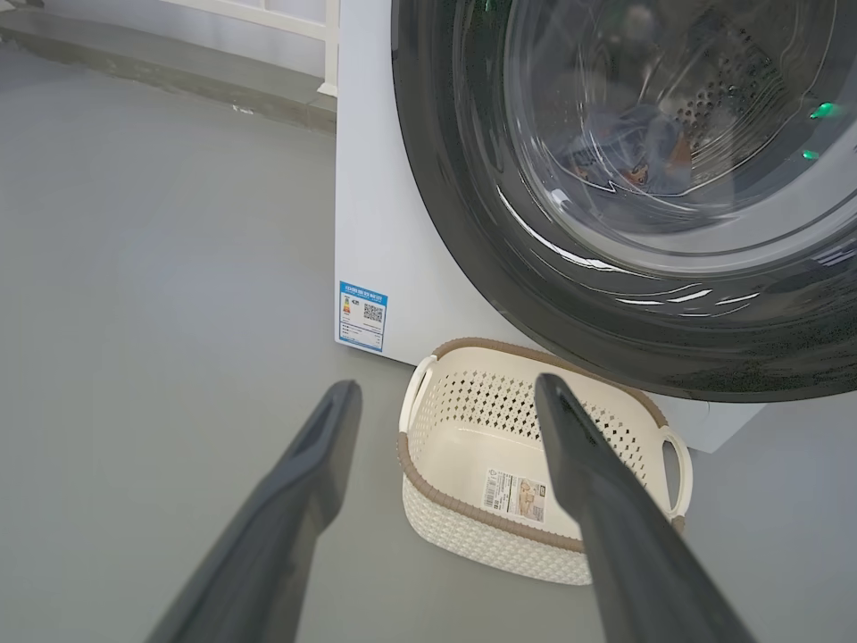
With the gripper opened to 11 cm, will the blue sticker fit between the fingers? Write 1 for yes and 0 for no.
1

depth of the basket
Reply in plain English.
The basket is at a depth of 58.4 cm.

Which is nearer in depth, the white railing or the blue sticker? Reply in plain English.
Checking the white railing against the blue sticker, the one with less depth is the blue sticker.

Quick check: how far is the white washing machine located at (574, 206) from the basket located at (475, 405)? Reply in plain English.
The distance of the white washing machine located at (574, 206) from the basket located at (475, 405) is about 28.7 cm.

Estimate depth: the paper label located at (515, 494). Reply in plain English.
Relative to the camera, the paper label located at (515, 494) sits at a depth of 53.5 cm.

